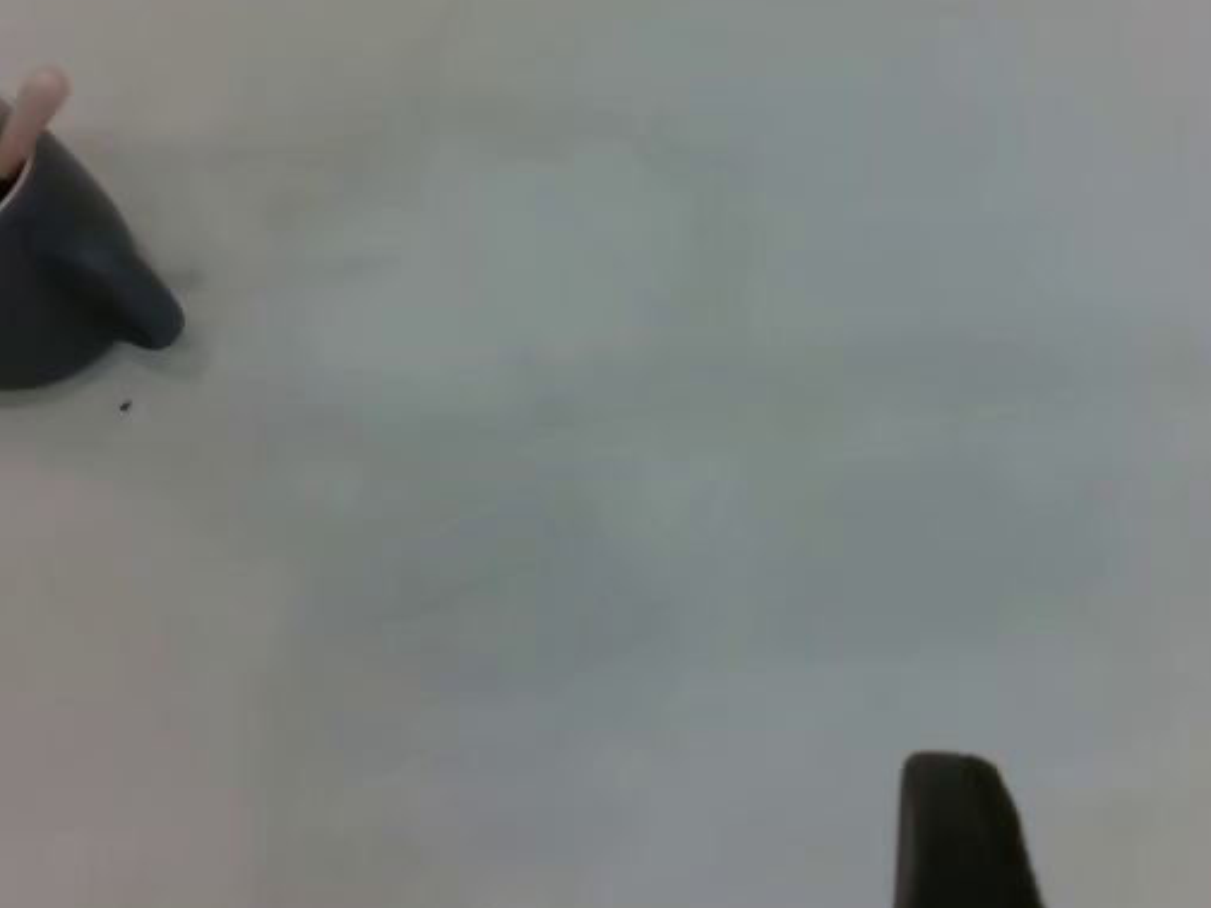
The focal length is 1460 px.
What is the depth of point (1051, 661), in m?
0.492
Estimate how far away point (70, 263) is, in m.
0.518
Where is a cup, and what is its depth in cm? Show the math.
Position in the image: (18, 299)
Edge pixels: (9, 107), (60, 378)
Span in the image = sqrt((60 - 9)^2 + (378 - 107)^2) = 276 px
Real span ≈ 10.7 cm
Depth = focal length * real span / span in the image = 1460 * 10.7 / 276 = 56.6 cm
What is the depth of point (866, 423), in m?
0.541
